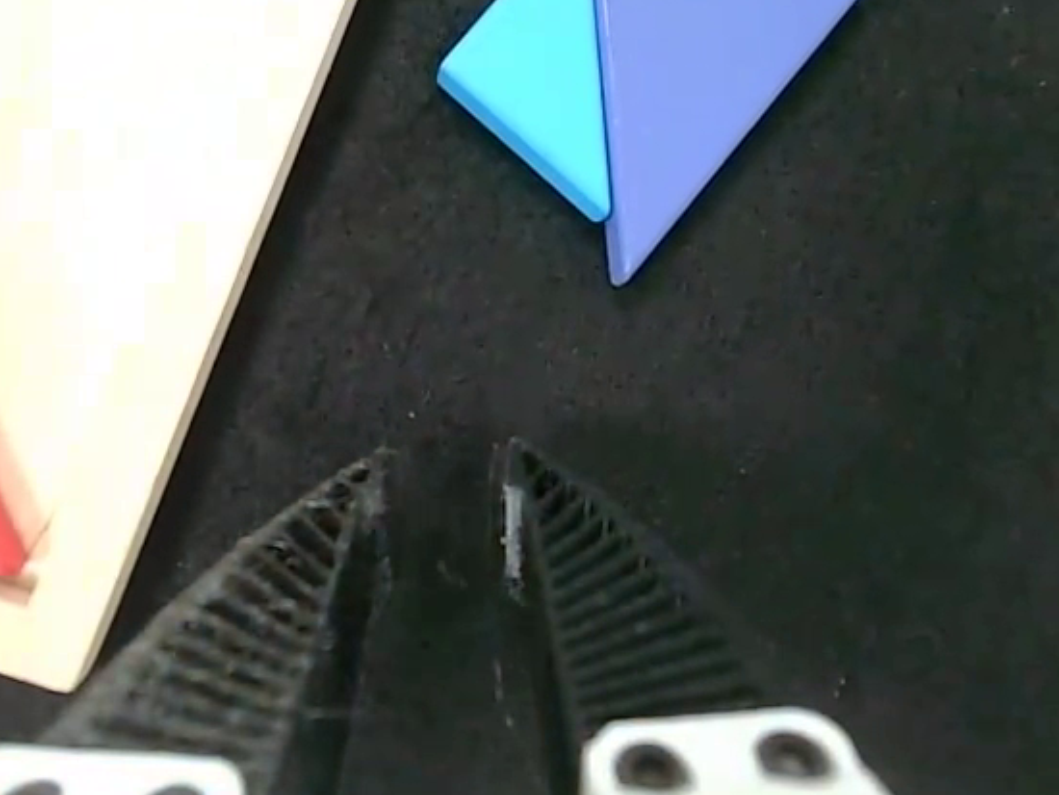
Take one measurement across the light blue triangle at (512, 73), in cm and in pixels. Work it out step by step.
Physical size ~ 2.6 cm
Opposite edges: (437, 80), (598, 67)
Size in the image = sqrt((598 - 437)**2 + (80 - 67)**2) = 162 px
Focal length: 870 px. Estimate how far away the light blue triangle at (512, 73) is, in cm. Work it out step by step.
Distance from the camera = focal length * physical size / size in the image = 870 * 2.6 / 162 = 14.0 cm
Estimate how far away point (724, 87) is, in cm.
14.2
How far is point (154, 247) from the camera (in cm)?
13.7
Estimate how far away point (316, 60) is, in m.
0.139
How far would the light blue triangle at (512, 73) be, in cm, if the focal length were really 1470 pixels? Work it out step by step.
Distance from the camera = focal length * physical size / size in the image = 1470 * 2.6 / 162 = 23.6 cm
